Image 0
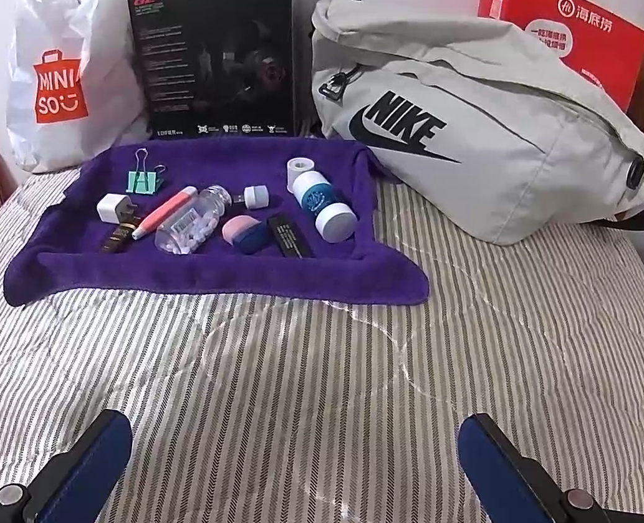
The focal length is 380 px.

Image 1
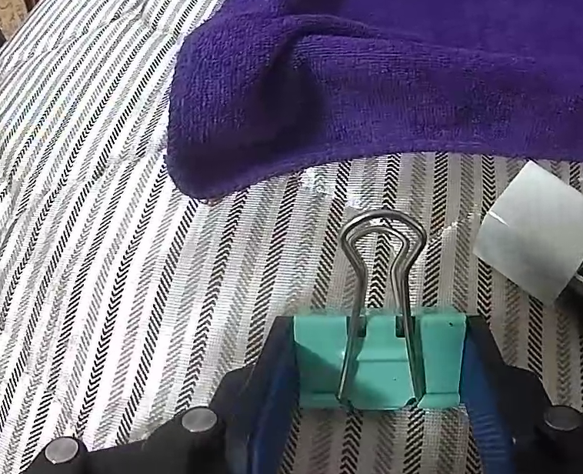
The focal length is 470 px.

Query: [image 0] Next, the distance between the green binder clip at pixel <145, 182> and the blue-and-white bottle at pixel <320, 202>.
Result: 0.212 meters
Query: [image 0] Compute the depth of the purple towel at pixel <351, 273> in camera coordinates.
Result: 0.289 meters
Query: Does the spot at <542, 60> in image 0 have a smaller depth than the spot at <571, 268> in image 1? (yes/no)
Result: no
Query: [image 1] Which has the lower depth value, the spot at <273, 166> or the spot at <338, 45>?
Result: the spot at <338, 45>
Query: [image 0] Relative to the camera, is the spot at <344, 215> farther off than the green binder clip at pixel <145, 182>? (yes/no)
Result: no
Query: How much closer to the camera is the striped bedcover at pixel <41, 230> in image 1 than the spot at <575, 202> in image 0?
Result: 0.145 meters
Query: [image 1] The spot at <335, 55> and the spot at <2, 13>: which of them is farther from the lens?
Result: the spot at <2, 13>
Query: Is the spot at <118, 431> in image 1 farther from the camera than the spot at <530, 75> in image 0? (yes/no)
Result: no
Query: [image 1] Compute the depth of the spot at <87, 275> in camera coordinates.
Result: 0.148 meters
